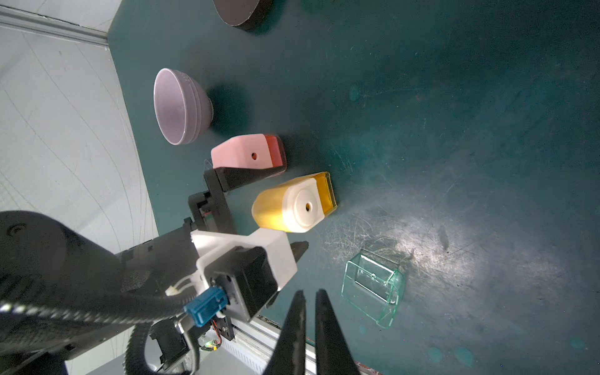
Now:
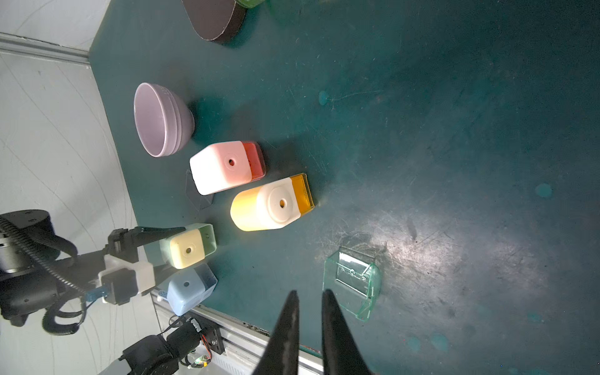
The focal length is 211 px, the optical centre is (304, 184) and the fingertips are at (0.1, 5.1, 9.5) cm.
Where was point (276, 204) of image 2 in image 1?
[302, 208]
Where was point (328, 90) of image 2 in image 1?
[360, 85]
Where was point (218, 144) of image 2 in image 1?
[242, 137]
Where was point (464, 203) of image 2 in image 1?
[507, 217]
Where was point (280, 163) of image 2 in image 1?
[302, 158]
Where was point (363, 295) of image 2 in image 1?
[384, 300]
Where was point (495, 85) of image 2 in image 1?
[560, 90]
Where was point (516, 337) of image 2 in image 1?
[552, 361]
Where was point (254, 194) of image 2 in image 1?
[280, 195]
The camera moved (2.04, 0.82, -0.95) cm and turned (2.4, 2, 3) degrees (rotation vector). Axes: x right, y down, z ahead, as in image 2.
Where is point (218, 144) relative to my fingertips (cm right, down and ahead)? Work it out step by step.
Same point in image 1: (242, 137)
Lens distortion: small
With the camera's turn undone = (242, 137) rotated by (-2.4, -2, -3) degrees = (232, 149)
Shift in x = 232 - 218 = 14 px
Pixels from centre = 232 - 304 = -72 px
Depth = (focal length · move right - pixels from centre · move ahead) / shift = (211 · 2.04 - (-72) · (-0.95)) / 14 = (430.44 - 68.4) / 14 = 362.04 / 14 = 25.9 cm
Right of the camera ≈ -10.5 cm
Down from the camera ≈ -4.5 cm
Offset = (right, down, depth) - fingertips = (-10.5, -4.5, 25.9) - (0.1, 5.1, 9.5) = (-10.6, -9.6, 16.4) cm
Between the fingers? no
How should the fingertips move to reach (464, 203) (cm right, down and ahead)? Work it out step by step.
Same point in image 1: (507, 217)
Lens distortion: small
With the camera's turn undone = (507, 217) rotated by (-2.4, -2, -3) degrees = (496, 215)
Shift in x = 496 - 464 = 32 px
Pixels from centre = 496 - 304 = 192 px
Depth = (focal length · move right - pixels from centre · move ahead) / shift = (211 · 2.04 - 192 · (-0.95)) / 32 = (430.44 - (-182.4)) / 32 = 612.84 / 32 = 19.2 cm
Right of the camera = (x - centre x) · depth / focal length = (464 - 304) · 19.2 / 211 = 14.6 cm
Down from the camera = (y - centre y) · depth / focal length = (203 - 184) · 19.2 / 211 = 1.7 cm
Offset = (right, down, depth) - fingertips = (14.6, 1.7, 19.2) - (0.1, 5.1, 9.5) = (14.5, -3.4, 9.7) cm
Between the fingers? no
